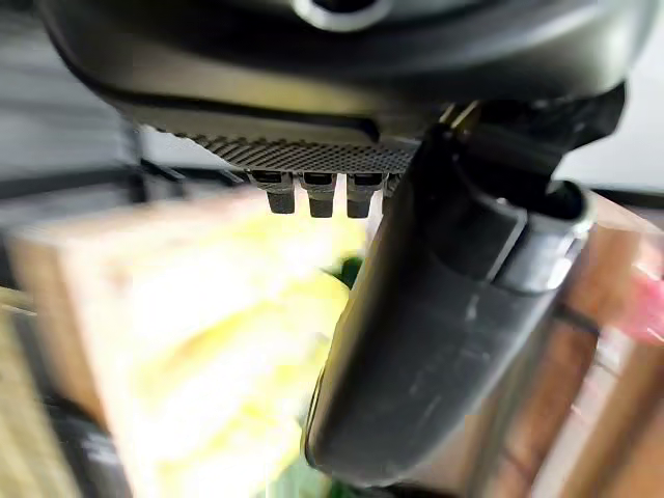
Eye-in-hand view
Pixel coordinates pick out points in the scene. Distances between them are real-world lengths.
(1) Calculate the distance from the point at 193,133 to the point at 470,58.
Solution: 5.0 cm
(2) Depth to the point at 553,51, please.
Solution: 3.8 cm
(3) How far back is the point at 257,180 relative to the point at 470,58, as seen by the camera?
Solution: 8.0 cm
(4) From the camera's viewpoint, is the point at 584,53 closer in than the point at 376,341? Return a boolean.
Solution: True
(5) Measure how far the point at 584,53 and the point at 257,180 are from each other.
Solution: 10.2 cm
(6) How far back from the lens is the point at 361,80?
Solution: 4.3 cm
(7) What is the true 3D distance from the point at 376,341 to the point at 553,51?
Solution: 5.6 cm
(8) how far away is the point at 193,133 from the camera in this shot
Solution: 6.1 cm
